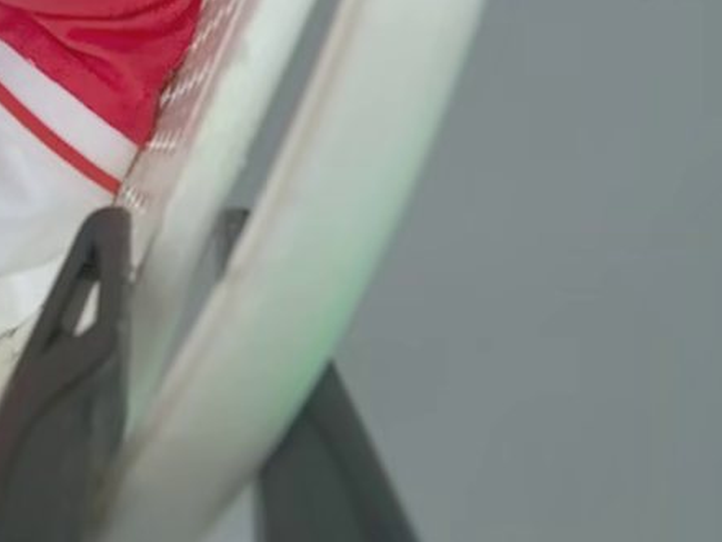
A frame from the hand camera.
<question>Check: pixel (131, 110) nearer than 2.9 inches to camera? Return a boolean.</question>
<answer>False</answer>
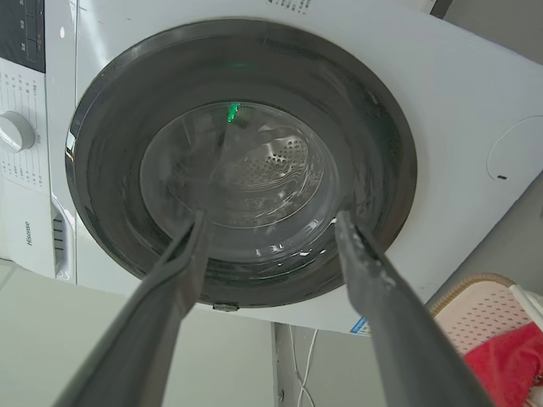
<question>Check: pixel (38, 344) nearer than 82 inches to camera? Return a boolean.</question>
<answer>True</answer>
